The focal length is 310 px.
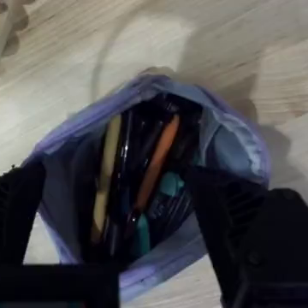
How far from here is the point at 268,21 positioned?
0.812 ft

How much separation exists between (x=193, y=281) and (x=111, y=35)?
0.237 meters

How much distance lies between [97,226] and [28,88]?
5.65 inches

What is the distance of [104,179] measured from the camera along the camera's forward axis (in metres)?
0.246

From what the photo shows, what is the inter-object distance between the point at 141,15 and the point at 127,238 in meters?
0.184

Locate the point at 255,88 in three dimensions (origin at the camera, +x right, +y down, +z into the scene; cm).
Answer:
(7.9, -5.2, 26.0)

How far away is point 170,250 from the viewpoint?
0.678 feet

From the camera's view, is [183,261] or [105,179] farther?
[105,179]

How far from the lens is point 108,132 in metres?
0.240

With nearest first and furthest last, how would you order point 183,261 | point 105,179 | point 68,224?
point 183,261 < point 68,224 < point 105,179

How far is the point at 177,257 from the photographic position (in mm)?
202

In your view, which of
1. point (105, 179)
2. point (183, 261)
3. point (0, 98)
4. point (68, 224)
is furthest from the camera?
point (0, 98)

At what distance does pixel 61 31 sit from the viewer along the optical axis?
267 mm

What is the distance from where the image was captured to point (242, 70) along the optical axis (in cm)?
25.8

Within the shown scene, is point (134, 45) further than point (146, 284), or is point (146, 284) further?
point (134, 45)

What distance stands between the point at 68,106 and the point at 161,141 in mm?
96

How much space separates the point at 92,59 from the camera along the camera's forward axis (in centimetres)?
26.9

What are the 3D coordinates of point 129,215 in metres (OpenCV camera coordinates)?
(-0.020, 0.050, 0.257)

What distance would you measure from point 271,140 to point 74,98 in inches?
6.75

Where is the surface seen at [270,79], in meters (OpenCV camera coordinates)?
(0.090, -0.059, 0.257)

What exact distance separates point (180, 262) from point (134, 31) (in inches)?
7.22

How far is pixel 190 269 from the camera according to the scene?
0.302 meters

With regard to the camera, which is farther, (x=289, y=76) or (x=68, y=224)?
(x=289, y=76)
